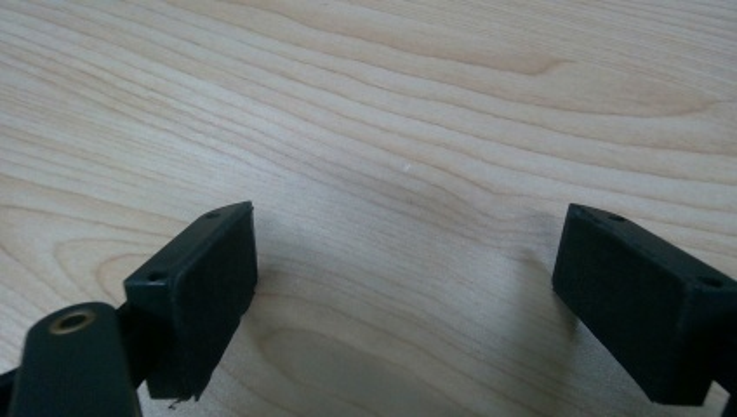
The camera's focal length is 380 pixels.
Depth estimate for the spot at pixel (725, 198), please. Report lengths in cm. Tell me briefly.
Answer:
The camera is separated from the spot at pixel (725, 198) by 11.3 cm.
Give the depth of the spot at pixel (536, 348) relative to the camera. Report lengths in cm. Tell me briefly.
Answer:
The camera sees the spot at pixel (536, 348) at a depth of 9.4 cm.
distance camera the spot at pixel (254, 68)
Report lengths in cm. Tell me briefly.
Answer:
The camera sees the spot at pixel (254, 68) at a depth of 14.0 cm.
